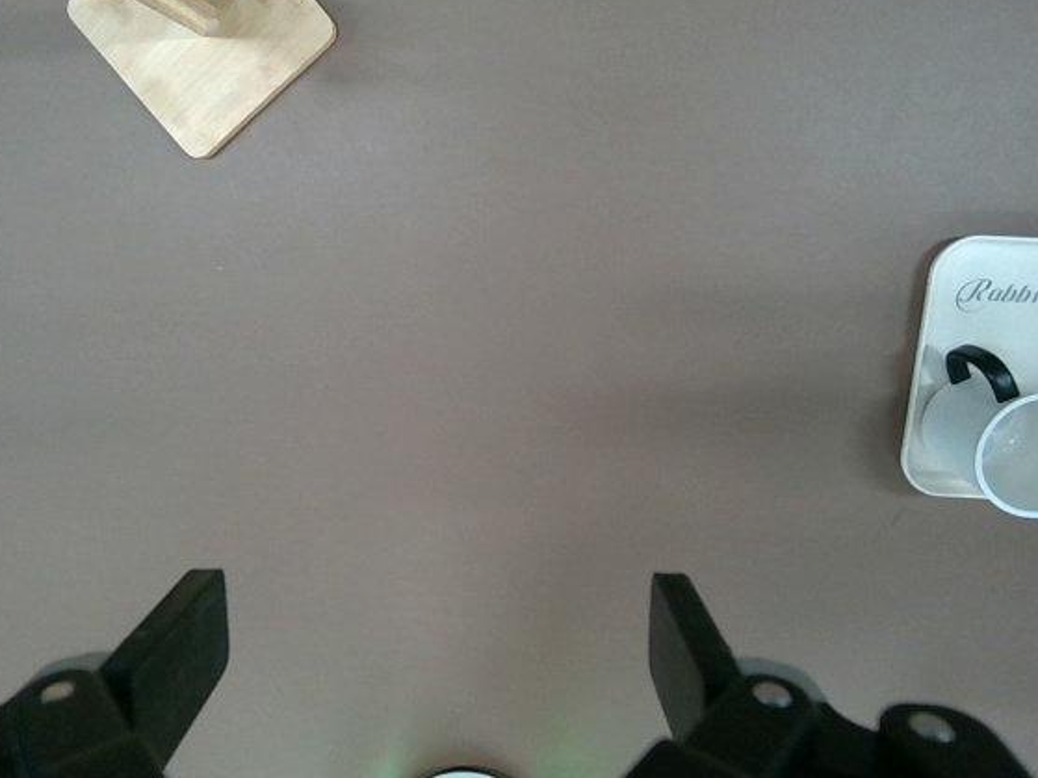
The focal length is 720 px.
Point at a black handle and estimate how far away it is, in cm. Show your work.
Position in the image: (986, 361)
Opposite edges: (946, 356), (1016, 386)
Size in the image = sqrt((1016 - 946)^2 + (386 - 356)^2) = 76 px
Actual size ≈ 6.0 cm
Distance = focal length * actual size / size in the image = 720 * 6.0 / 76 = 56.8 cm
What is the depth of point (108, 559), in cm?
66.7
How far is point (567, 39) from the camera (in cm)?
56.9
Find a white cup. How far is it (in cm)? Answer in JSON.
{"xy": [966, 426], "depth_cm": 54.2}
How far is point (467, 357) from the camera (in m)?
0.617
